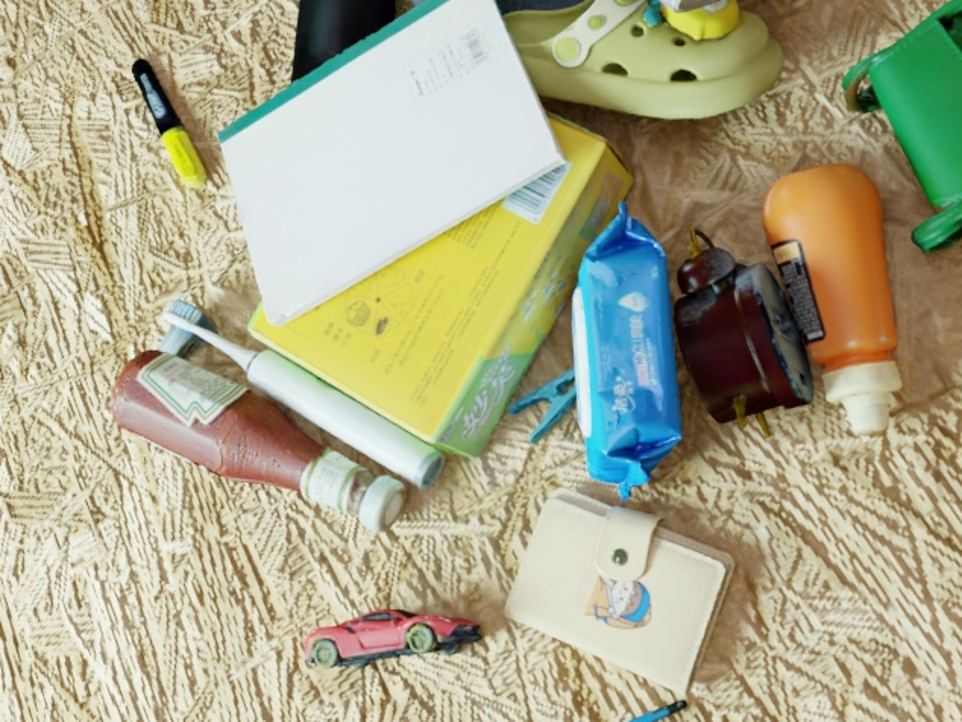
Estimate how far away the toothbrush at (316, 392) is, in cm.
89.6
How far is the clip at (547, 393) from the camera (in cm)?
84.5
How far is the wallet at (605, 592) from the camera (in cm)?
79.4
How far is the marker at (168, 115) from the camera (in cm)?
101.9
